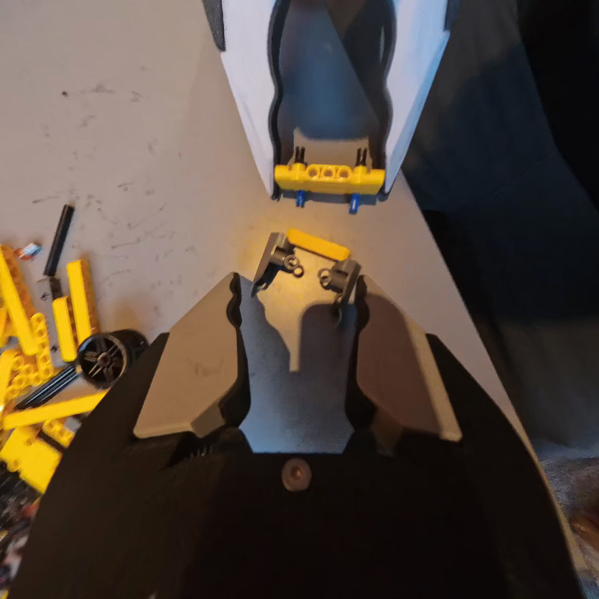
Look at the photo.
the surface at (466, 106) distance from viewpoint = 230 mm.
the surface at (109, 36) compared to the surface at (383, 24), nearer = The surface at (383, 24).
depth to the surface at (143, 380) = 73 mm.
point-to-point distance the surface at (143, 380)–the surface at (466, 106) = 322 mm.
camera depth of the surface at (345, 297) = 145 mm.
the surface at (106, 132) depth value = 161 mm.
